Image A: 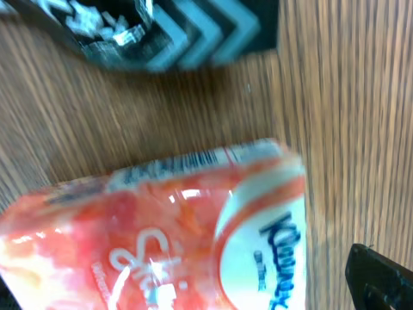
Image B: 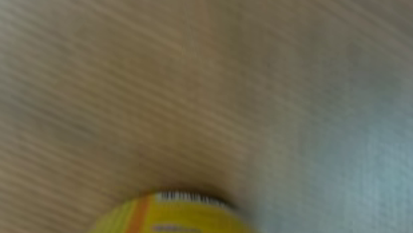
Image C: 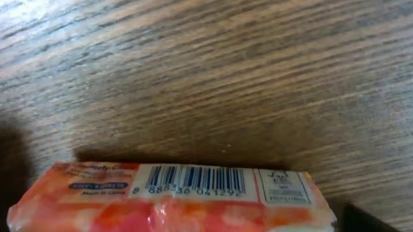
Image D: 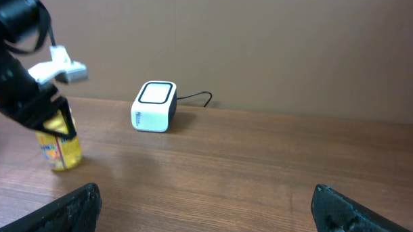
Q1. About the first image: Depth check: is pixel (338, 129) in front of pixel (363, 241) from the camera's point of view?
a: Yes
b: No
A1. a

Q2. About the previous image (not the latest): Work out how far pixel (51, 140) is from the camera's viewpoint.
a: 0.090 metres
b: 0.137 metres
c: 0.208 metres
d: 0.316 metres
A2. a

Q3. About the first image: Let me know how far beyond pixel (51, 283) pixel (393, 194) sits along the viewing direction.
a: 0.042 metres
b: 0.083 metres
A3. a

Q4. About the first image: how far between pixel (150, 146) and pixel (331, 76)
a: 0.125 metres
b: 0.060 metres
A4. b

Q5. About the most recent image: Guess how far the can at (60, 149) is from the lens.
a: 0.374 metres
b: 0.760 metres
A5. a

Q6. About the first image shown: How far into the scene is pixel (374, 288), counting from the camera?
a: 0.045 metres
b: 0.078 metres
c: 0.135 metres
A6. b

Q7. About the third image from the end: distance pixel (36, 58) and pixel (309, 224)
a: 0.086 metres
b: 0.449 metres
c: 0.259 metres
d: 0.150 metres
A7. a

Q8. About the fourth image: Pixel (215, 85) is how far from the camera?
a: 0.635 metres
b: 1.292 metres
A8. a

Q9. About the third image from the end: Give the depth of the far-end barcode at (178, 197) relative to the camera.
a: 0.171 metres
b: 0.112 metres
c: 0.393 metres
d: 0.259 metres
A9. b

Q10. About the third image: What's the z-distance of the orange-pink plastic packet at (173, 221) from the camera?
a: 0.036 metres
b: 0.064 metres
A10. b

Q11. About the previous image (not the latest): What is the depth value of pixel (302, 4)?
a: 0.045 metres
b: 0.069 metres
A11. b

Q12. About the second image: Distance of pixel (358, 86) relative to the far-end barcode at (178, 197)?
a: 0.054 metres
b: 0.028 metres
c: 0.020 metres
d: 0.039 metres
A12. a

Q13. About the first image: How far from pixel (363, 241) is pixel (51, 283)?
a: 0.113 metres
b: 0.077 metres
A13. a

